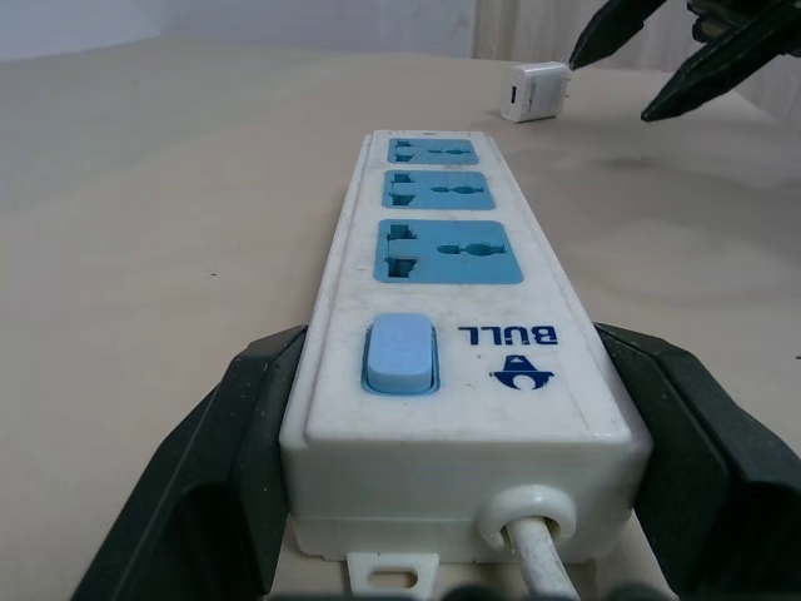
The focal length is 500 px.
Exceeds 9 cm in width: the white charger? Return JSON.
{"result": false}

